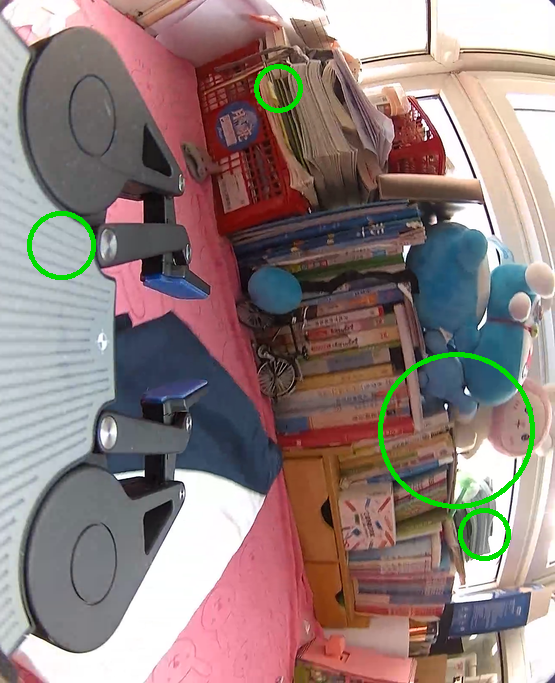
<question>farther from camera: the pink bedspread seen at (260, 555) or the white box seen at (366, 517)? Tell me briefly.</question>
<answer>Farther: the white box</answer>
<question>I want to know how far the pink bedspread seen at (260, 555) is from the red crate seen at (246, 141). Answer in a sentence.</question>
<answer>I get 636 mm.</answer>
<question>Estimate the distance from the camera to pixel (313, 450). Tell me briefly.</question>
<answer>Around 498 mm.</answer>
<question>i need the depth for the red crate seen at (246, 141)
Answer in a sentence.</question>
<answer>The depth is 437 mm.</answer>
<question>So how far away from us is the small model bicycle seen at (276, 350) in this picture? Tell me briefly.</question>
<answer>502 mm from the camera.</answer>
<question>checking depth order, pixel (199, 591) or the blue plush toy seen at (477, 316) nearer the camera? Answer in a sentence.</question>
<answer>Pixel (199, 591) sits closer.</answer>
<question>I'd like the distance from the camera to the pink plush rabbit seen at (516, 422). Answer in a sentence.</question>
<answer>I'd estimate 458 mm.</answer>
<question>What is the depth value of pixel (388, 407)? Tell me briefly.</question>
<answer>Depth: 485 mm.</answer>
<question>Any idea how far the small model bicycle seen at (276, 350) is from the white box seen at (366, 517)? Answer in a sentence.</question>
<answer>It's about 333 mm.</answer>
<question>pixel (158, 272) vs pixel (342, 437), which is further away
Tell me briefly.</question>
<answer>Pixel (342, 437), I'd say.</answer>
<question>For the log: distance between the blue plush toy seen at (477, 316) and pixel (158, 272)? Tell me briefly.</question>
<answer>Around 481 mm.</answer>
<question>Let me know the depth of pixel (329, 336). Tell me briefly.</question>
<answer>501 mm, roughly.</answer>
